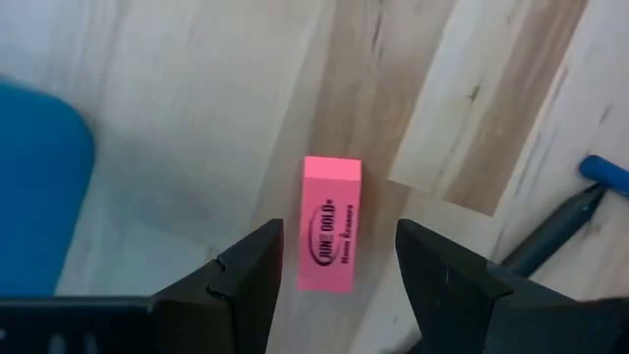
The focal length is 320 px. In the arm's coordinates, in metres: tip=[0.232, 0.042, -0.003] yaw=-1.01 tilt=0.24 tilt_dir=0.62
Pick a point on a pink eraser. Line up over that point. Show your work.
Pink eraser: at (331, 225)
Where the gripper would land: (345, 231)
Error right in the picture ≈ -0.004 m
Error up in the picture ≈ 0.003 m
Picture right, in the arm's axes = (cos(yaw), sin(yaw)) = (cos(-1.01), sin(-1.01)) = (0.532, -0.847)
Picture up, in the arm's axes = (-sin(yaw), cos(yaw)) = (0.847, 0.532)
Move = error right × picture right + error up × picture up = -0.004 × (0.532, -0.847) + 0.003 × (0.847, 0.532) = (0.000, 0.005) m
New position = tip + move = (0.232, 0.042) + (0.000, 0.005) = (0.232, 0.047) m
Length of the move = √(0.000² + 0.005²) = 0.005 m
Lined up to begin with (within 0.02 m)? 0.005 < 0.02, so yes
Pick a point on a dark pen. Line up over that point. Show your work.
Dark pen: at (555, 228)
Where the gripper would land: (345, 231)
Error right in the picture ≈ 0.079 m
Error up in the picture ≈ 0.000 m
Picture right, in the arm's axes = (cos(yaw), sin(yaw)) = (cos(-1.01), sin(-1.01)) = (0.532, -0.847)
Picture up, in the arm's axes = (-sin(yaw), cos(yaw)) = (0.847, 0.532)
Move = error right × picture right + error up × picture up = 0.079 × (0.532, -0.847) + 0.000 × (0.847, 0.532) = (0.042, -0.067) m
New position = tip + move = (0.232, 0.042) + (0.042, -0.067) = (0.274, -0.025) m
Length of the move = √(0.042² + (-0.067)²) = 0.079 m
Lined up to begin with (within 0.02 m)? 0.079 ≥ 0.02, so no
